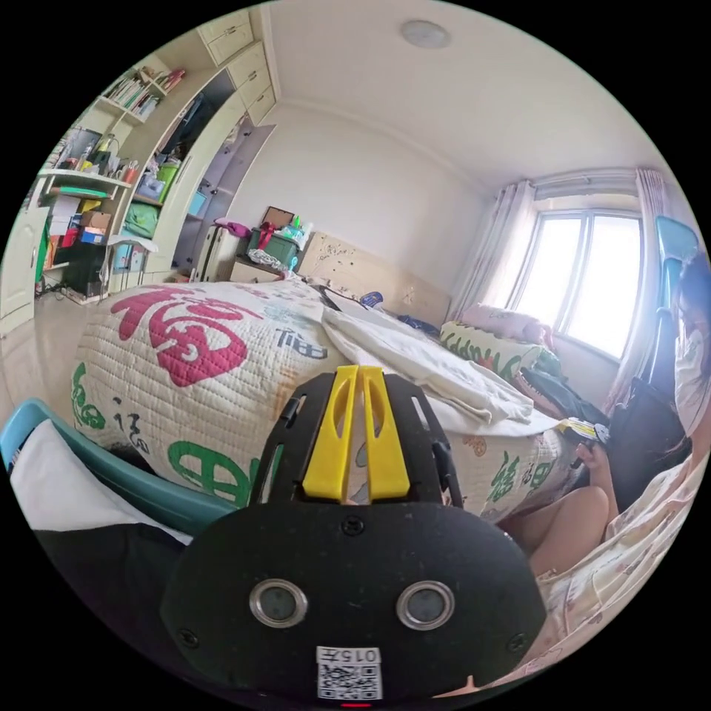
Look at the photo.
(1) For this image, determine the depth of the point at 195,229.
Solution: 2.24 metres
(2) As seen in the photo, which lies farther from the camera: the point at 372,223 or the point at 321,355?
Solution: The point at 372,223
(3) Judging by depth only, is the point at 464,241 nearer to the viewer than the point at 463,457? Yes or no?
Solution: No
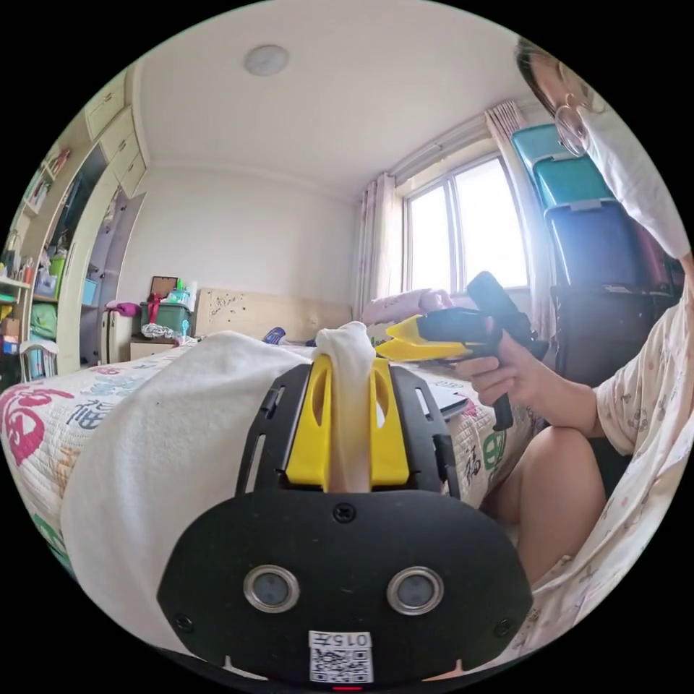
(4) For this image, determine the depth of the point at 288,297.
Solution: 3.24 metres
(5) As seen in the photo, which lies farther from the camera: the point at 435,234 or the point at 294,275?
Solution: The point at 294,275
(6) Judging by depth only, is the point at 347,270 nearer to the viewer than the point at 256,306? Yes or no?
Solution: No
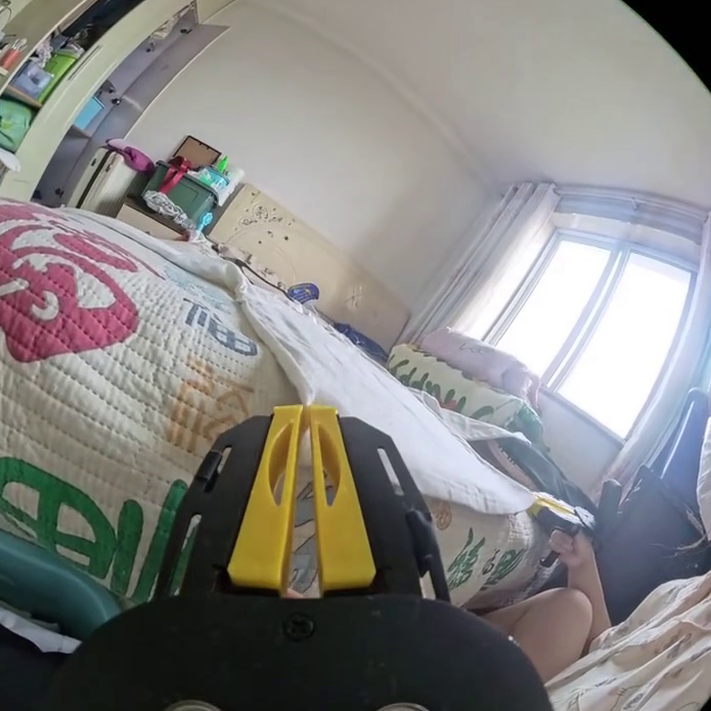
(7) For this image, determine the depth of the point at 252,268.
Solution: 2.45 metres
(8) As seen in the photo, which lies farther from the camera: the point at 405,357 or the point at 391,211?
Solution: The point at 391,211
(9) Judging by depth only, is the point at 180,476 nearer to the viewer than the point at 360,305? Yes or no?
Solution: Yes
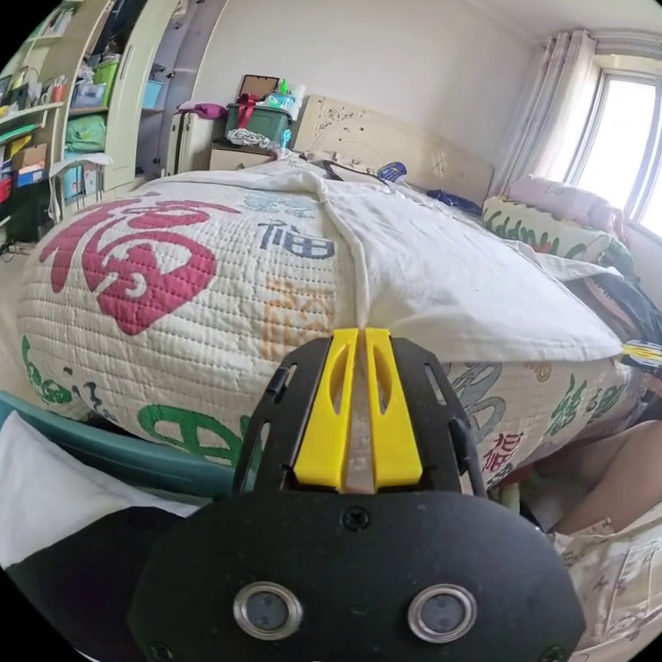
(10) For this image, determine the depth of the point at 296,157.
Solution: 2.10 metres
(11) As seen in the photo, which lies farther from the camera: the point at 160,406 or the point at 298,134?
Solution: The point at 298,134
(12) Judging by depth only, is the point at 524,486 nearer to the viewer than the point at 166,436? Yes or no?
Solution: No
